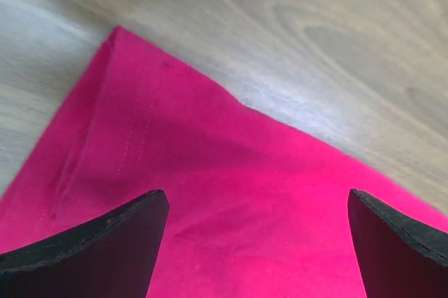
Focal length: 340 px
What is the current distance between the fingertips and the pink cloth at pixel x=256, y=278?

I estimate 4.2 inches.

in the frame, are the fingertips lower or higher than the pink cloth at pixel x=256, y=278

The fingertips are higher in the frame.

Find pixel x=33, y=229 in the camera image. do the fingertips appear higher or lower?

In the camera image, the fingertips appear higher than pixel x=33, y=229.

